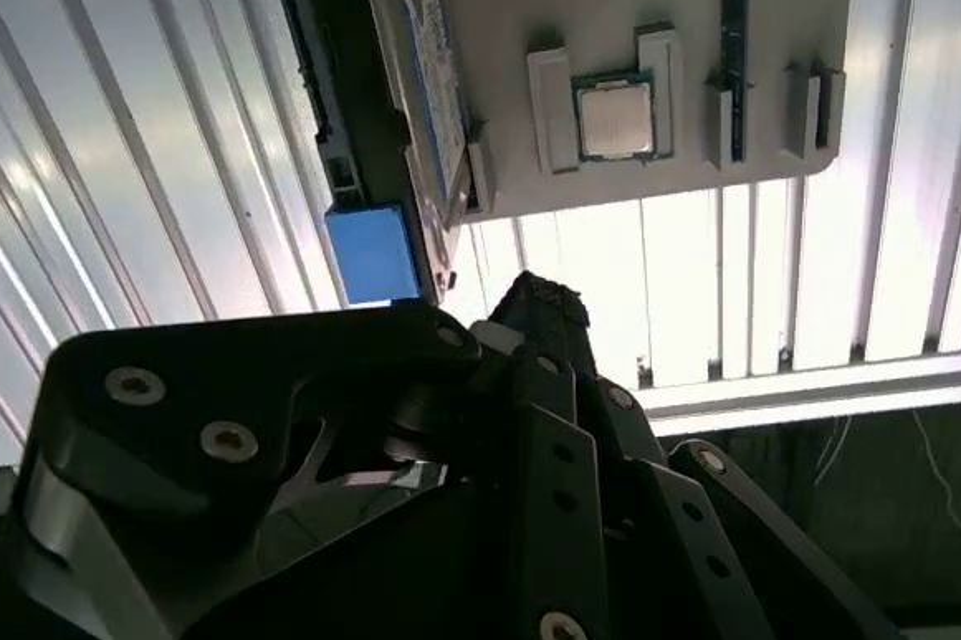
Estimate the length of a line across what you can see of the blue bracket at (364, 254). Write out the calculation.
True size ≈ 2.2 cm
Endpoints: (336, 261), (411, 244)
Size in the image = √((411 - 336)² + (261 - 244)²) = 77 px
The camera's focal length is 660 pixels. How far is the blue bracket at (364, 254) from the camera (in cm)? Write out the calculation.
Depth = focal length × true size / size in the image = 660 × 2.2 / 77 = 18.9 cm
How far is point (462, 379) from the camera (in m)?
0.110
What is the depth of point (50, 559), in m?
0.076
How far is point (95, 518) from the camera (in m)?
0.068
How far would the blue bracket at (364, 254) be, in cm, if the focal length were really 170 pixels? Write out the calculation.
Depth = focal length × true size / size in the image = 170 × 2.2 / 77 = 4.9 cm
